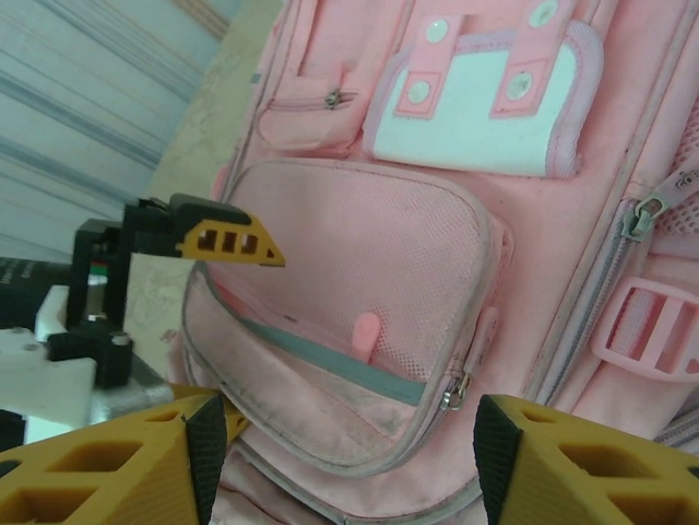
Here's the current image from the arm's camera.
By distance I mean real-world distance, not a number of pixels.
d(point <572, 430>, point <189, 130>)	0.589 m
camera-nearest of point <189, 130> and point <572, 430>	Point <572, 430>
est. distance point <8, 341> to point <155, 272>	0.352 m
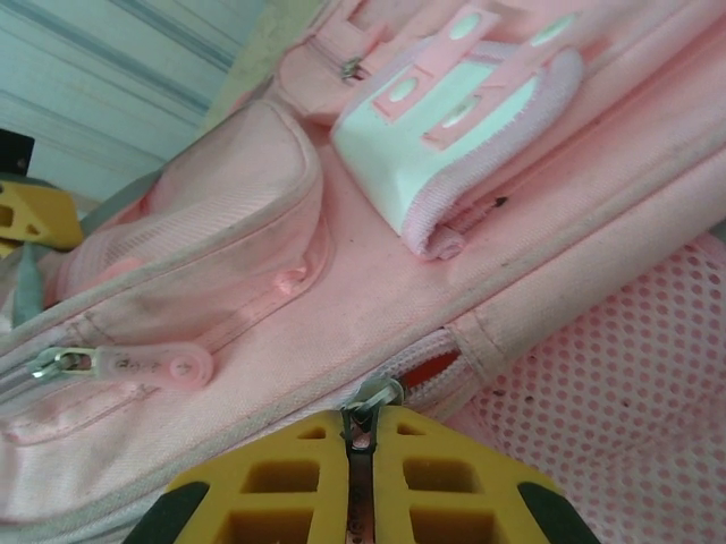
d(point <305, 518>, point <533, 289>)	0.069 m
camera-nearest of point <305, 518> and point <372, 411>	Point <305, 518>
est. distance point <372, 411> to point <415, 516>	0.032 m
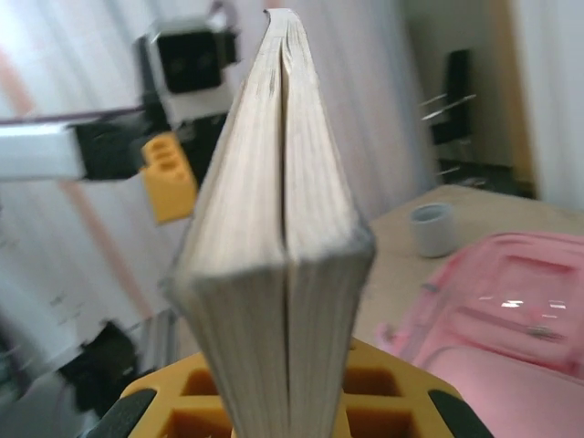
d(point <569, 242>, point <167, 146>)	0.441 m
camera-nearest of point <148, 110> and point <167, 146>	Point <167, 146>
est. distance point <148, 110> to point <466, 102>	2.729 m
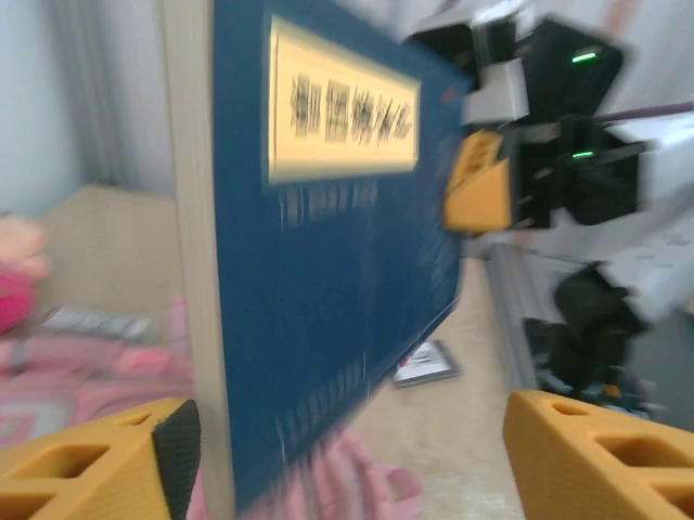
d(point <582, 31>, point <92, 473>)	0.313 m
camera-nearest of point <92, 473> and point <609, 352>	Point <92, 473>
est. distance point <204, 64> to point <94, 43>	0.788 m
